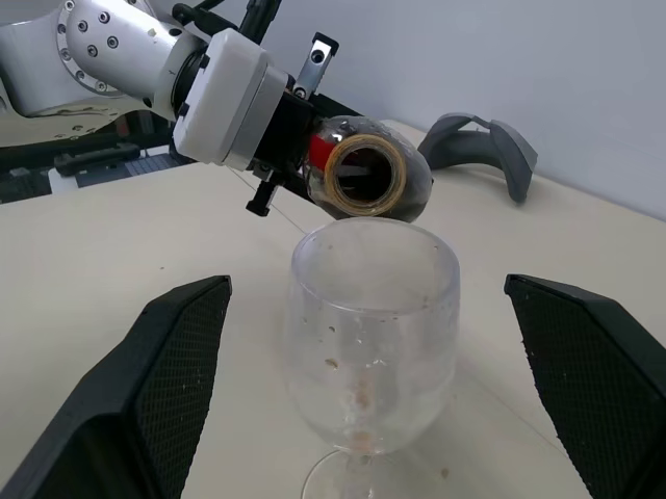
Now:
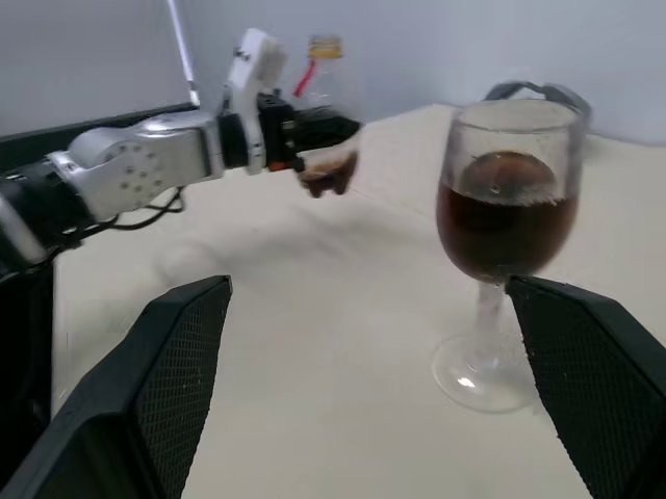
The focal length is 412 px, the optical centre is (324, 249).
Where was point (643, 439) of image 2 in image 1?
on the gripper
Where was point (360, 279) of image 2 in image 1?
[258, 361]
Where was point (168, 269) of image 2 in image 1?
[40, 326]
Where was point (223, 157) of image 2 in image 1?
moved
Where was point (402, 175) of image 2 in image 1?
hidden
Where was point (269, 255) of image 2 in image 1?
hidden
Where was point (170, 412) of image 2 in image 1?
on the gripper
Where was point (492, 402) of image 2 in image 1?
out of view
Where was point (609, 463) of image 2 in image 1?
on the gripper
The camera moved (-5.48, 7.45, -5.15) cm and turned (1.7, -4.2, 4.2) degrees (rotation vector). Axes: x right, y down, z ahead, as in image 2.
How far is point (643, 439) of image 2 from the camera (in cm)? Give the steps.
Match in image 1: it moves with the camera, so can't triangulate
Depth ~ 6.0 cm
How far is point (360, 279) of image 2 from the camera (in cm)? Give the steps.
Match in image 1: (258, 361)
Lens distortion: small
With the camera's turn undone = (258, 361) rotated by (-1.7, 4.2, -4.2) degrees = (297, 377)
Parallax in y = 377 - 279 = 98 px
Pixels from centre = 377 - 249 = 128 px
Depth = (focal length * move down - pixels from centre * move ahead) / parallax = (412 * 7.45 - 128 * (-5.15)) / 98 = (3069.4 - (-659.2)) / 98 = 3728.6 / 98 = 38.0 cm
